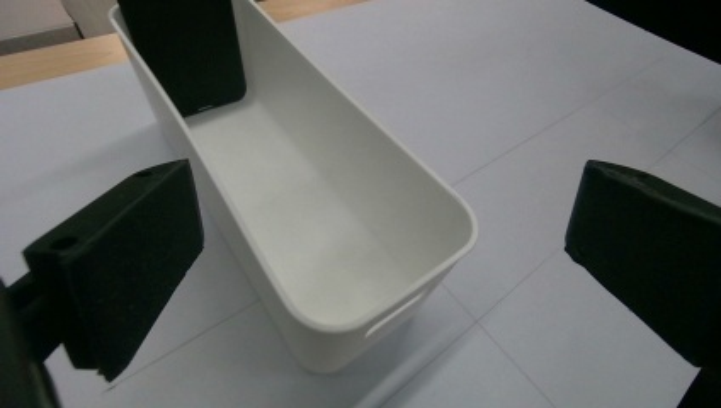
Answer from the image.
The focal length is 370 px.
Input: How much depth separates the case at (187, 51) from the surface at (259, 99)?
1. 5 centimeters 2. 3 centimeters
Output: 1. 5 centimeters
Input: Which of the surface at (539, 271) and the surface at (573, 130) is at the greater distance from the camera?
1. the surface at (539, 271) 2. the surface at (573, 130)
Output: 2. the surface at (573, 130)
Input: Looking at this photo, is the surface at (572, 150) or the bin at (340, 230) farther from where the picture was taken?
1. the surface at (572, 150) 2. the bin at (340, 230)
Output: 1. the surface at (572, 150)
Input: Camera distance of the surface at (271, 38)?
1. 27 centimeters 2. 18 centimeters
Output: 1. 27 centimeters
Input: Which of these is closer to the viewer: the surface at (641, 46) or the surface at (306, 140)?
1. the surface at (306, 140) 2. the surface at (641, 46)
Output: 1. the surface at (306, 140)
